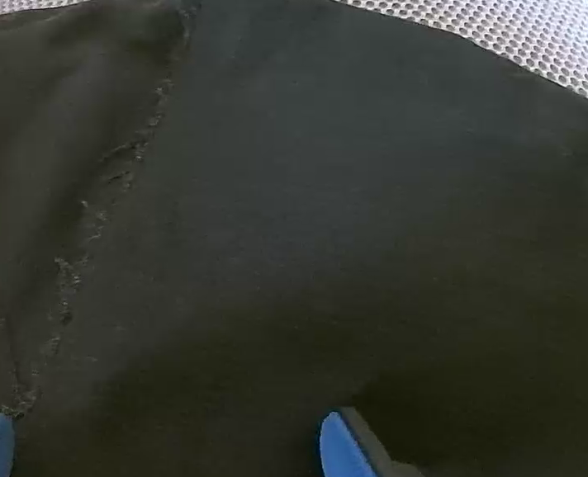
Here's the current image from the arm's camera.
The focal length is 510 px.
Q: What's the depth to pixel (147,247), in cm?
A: 14.8 cm
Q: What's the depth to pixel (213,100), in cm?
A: 17.3 cm
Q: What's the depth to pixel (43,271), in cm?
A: 14.4 cm
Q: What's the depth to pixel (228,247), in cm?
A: 14.7 cm
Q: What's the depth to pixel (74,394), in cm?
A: 12.6 cm
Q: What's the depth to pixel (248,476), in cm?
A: 11.8 cm
